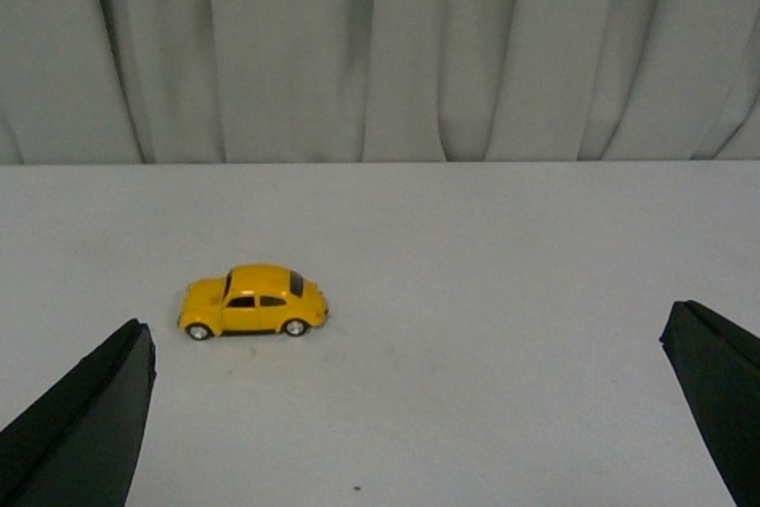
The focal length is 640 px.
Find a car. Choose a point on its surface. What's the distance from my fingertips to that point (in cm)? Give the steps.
Where the fingertips would meet: at (380, 324), depth ≈ 10.0 cm
Car: at (260, 297), depth ≈ 42.4 cm
Forward = object depth − fingertip depth = 42.4 − 10.0 = 32.4 cm
Right of the fingertips ≈ -5.4 cm
Down from the fingertips ≈ 5.5 cm
Straight-line distance = √(forward² + right² + down²) = √(32.4² + (-5.4)² + 5.5²) = 33.3 cm
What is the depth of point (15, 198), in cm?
63.7
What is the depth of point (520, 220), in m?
0.605
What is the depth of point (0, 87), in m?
0.611
